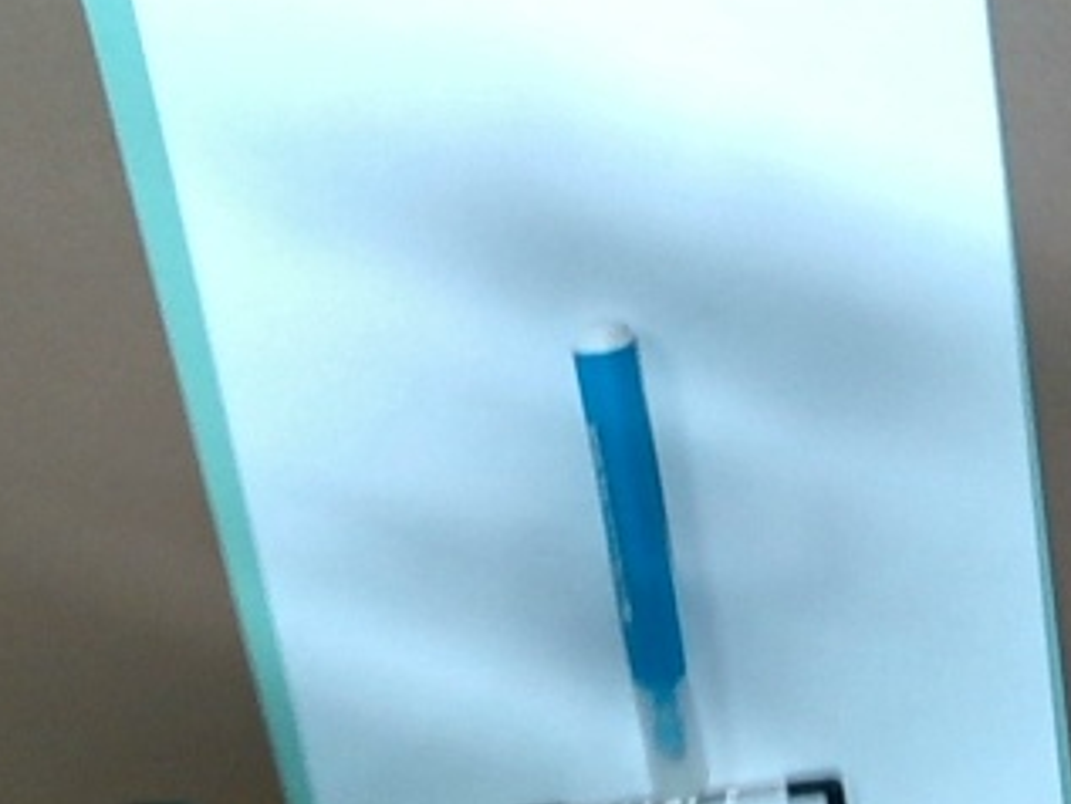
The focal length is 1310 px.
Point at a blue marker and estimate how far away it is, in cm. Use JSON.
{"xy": [613, 393], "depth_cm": 33.5}
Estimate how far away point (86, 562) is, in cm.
37.1
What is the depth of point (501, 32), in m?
0.327
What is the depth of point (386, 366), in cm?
34.9
